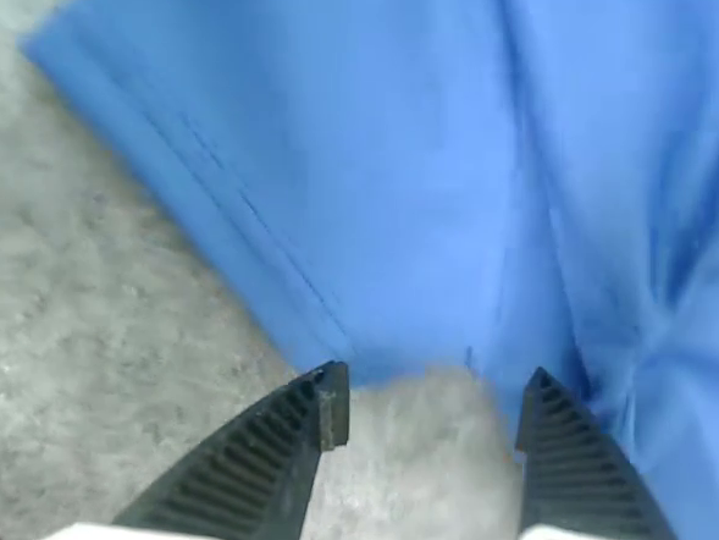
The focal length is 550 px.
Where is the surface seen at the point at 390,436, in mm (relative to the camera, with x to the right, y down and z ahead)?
(9, 50, 165)

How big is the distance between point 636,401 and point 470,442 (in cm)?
4.9

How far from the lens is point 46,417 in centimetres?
15.2

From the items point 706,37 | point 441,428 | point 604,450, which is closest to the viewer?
point 604,450

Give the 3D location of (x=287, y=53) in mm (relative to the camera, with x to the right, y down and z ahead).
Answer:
(-16, -47, 120)

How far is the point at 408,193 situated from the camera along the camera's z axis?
128mm

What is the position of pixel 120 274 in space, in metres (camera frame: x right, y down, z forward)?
(-0.058, 0.001, 0.137)

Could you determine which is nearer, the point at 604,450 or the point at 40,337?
the point at 604,450

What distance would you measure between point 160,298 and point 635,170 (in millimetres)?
120

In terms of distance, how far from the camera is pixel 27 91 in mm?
117

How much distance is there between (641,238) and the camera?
0.132 m

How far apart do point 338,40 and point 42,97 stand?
6.3 cm

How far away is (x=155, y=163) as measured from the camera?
0.419ft

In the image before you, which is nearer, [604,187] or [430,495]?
[604,187]

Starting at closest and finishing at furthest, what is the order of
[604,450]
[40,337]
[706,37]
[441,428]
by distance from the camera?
[604,450] → [706,37] → [40,337] → [441,428]

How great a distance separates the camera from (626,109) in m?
0.122

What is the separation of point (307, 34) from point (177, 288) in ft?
0.228

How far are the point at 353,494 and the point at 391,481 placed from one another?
0.013 meters

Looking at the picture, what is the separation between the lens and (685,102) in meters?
0.120

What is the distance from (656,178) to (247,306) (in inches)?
4.11

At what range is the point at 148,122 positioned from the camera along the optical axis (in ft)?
0.406

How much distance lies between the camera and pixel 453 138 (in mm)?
124

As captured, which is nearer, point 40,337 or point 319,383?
point 319,383
